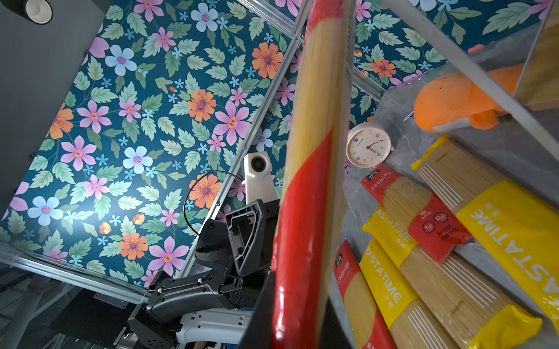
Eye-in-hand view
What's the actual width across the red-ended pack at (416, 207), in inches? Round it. Somewhere near 3 in.
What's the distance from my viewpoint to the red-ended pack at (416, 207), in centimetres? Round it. The camera is 38 cm from the red-ended pack at (416, 207).
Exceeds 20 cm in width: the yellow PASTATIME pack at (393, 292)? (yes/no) no
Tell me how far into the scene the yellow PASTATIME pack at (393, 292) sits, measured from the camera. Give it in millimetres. That's 357 mm.
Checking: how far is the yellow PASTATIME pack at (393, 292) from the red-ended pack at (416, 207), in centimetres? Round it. Roughly 15 cm.
